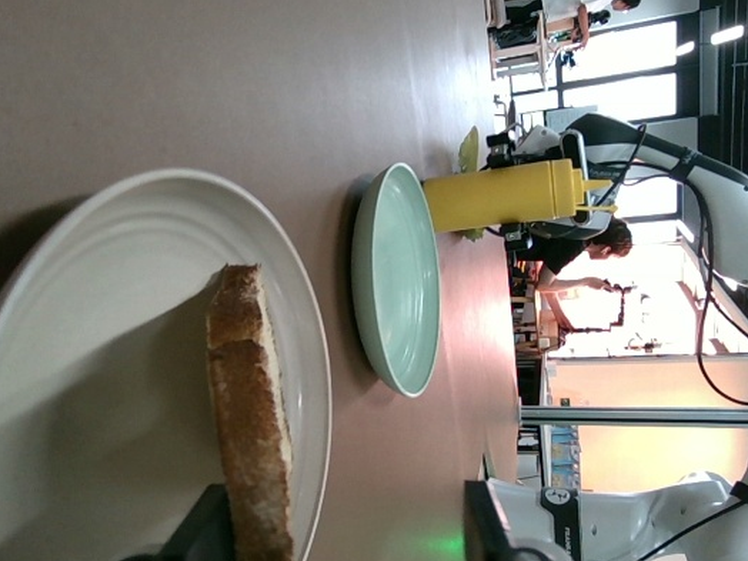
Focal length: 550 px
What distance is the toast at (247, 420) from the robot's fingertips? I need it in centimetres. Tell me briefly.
About 4.8 cm.
